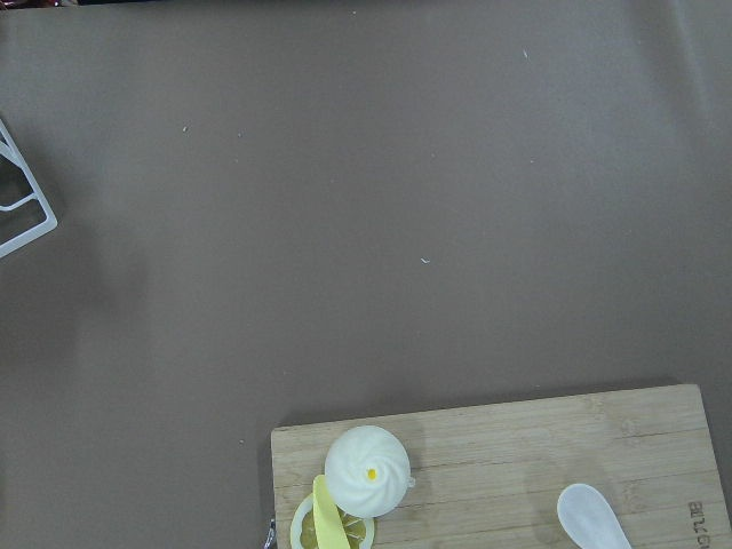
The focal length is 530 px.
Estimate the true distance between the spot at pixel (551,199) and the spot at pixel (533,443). 203 millimetres
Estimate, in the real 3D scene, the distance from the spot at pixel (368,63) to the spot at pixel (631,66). 244 millimetres
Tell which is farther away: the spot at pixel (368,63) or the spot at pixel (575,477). the spot at pixel (368,63)
